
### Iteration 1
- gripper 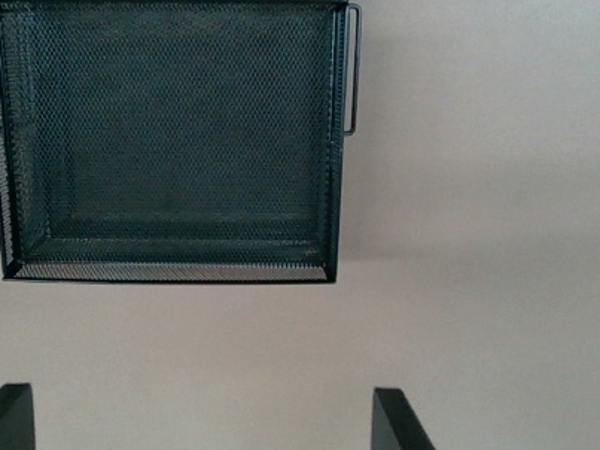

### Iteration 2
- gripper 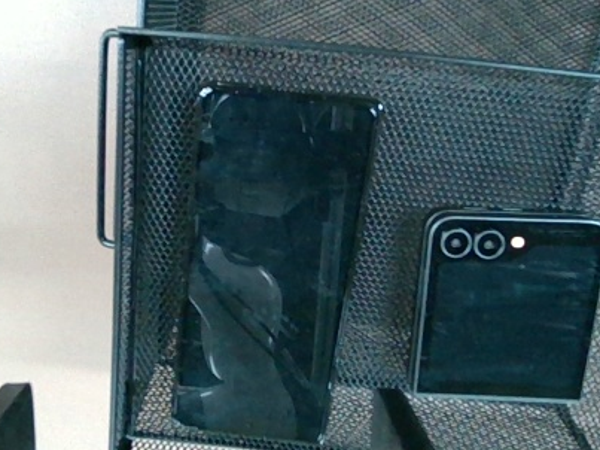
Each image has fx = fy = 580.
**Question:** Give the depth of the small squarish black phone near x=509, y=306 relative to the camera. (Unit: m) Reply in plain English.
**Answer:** Around 0.244 meters.

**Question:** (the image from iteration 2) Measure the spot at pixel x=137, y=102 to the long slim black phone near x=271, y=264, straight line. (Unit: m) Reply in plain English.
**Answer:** Straight line: 0.087 meters.

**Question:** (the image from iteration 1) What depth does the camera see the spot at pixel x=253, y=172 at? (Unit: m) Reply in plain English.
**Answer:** Around 0.544 meters.

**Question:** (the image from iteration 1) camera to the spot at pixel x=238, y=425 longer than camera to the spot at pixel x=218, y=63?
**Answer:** Yes

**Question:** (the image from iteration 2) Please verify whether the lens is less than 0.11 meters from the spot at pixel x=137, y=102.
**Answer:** No

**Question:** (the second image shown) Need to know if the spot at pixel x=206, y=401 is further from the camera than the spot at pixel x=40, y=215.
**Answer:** No

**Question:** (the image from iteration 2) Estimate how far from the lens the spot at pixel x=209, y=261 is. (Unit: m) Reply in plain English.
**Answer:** Depth: 0.246 meters.

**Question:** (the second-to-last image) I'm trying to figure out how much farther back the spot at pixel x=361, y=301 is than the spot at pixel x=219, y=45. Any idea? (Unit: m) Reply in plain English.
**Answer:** It's 0.089 meters deeper.

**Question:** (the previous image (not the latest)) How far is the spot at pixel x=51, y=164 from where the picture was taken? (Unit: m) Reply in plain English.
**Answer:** That's 0.505 meters.

